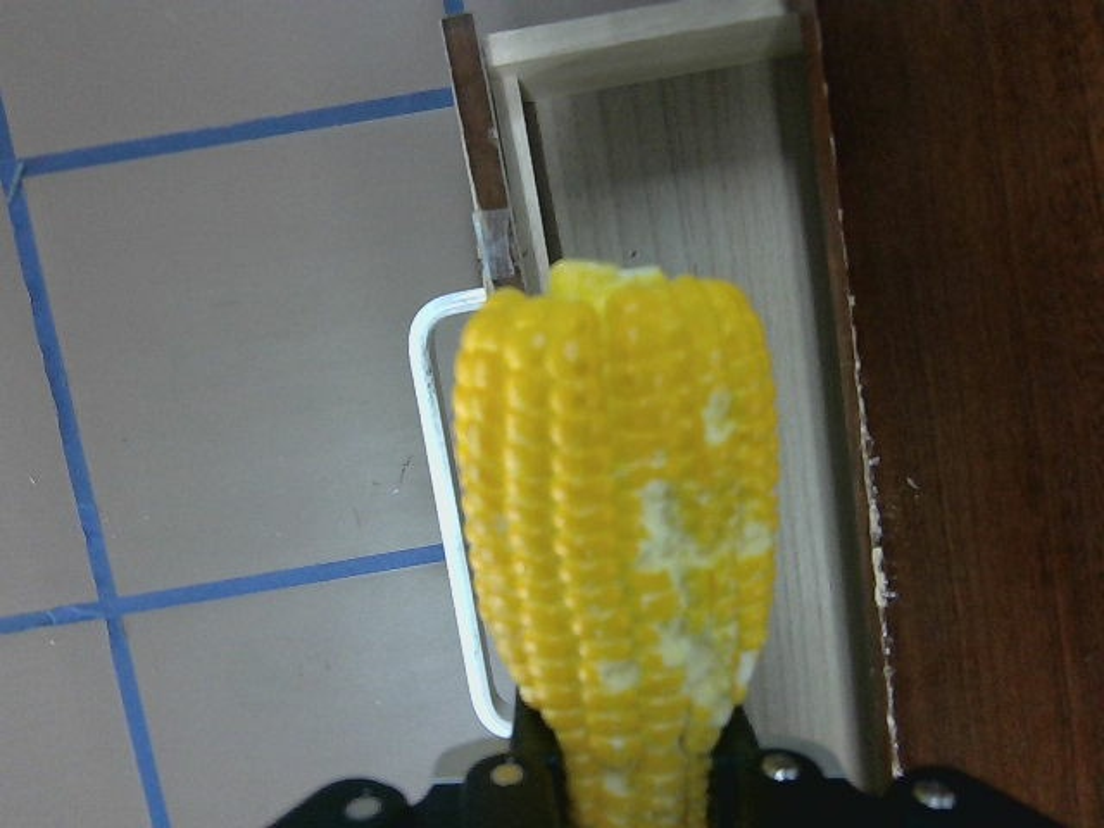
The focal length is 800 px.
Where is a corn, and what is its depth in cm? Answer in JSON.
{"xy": [613, 554], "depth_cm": 11.3}
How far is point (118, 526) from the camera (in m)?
0.434
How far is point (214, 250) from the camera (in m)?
0.420
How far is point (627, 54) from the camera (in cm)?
26.6
